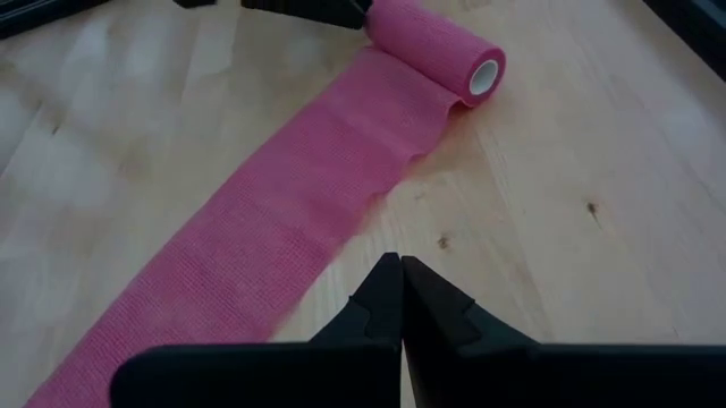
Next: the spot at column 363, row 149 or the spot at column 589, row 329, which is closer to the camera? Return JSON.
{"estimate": "spot at column 589, row 329"}
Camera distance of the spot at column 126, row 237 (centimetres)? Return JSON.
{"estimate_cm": 24.5}
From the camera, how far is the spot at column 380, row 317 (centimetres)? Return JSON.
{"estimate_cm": 6.8}
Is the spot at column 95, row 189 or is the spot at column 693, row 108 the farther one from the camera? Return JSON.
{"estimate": "spot at column 95, row 189"}
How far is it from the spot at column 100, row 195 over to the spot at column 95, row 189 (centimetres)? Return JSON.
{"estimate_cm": 1.0}
